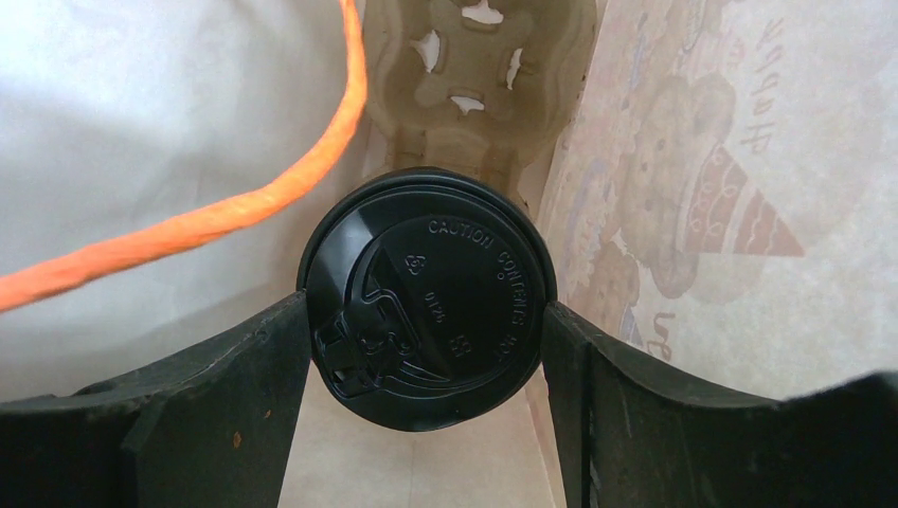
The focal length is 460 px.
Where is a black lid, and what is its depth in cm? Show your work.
Pixel: (425, 279)
Edge pixels: (401, 170), (457, 422)
Span in pixels = sqrt((457 - 401)**2 + (422 - 170)**2) = 258 px
True span ~ 8.3 cm
Distance = focal length * true span / span in pixels = 460 * 8.3 / 258 = 14.8 cm
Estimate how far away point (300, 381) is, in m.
0.133
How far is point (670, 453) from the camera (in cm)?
6.1
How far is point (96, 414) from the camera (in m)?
0.057
